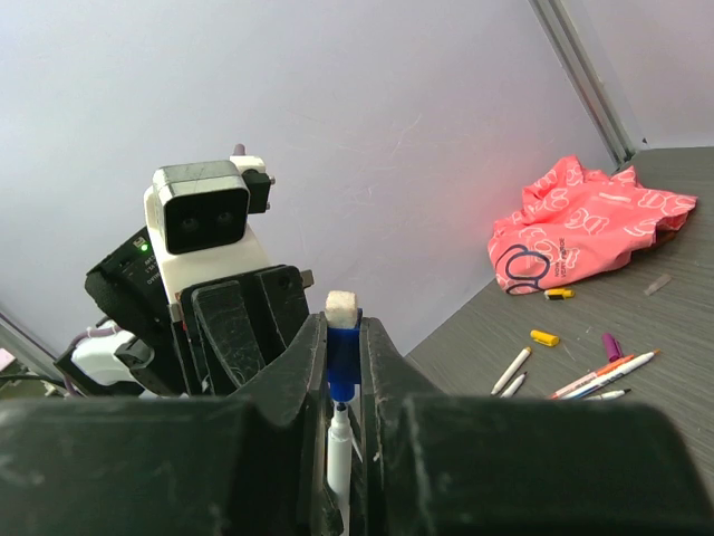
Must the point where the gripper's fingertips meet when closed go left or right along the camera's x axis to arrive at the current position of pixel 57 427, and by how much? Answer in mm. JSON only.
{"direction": "left", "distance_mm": 20}

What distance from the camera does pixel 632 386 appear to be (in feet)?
1.502

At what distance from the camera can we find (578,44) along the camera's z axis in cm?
75.9

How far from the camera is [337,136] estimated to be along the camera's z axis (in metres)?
0.728

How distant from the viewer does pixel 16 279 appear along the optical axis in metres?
0.669

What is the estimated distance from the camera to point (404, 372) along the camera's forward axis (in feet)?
0.307

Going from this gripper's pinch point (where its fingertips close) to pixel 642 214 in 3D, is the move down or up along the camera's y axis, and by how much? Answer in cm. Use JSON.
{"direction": "up", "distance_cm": 9.6}

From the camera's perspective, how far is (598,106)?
803mm

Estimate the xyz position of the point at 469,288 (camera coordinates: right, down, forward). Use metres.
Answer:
(0.229, 0.030, 0.851)

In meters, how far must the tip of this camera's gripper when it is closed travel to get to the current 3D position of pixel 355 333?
0.017

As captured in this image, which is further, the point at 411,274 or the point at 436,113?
the point at 411,274

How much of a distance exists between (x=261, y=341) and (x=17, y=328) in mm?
670

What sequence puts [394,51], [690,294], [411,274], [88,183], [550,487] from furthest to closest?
1. [411,274]
2. [394,51]
3. [88,183]
4. [690,294]
5. [550,487]

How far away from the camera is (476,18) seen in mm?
733

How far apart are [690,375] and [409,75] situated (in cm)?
57.8

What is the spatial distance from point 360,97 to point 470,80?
7.81 inches

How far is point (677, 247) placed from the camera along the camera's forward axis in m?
0.560

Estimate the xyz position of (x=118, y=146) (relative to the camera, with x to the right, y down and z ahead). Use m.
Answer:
(-0.351, -0.191, 0.657)

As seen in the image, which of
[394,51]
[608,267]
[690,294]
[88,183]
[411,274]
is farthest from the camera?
[411,274]

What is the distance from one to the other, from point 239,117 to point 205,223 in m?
0.524

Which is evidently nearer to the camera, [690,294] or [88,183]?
[690,294]

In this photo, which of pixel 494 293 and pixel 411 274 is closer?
pixel 494 293

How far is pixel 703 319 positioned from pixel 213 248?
0.506m

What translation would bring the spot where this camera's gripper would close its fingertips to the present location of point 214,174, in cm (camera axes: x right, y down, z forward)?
(-6.5, -6.6, 6.7)

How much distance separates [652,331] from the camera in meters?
0.492

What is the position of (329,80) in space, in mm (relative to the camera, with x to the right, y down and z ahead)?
(-34, -309, 704)

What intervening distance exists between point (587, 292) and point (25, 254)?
83.2 centimetres
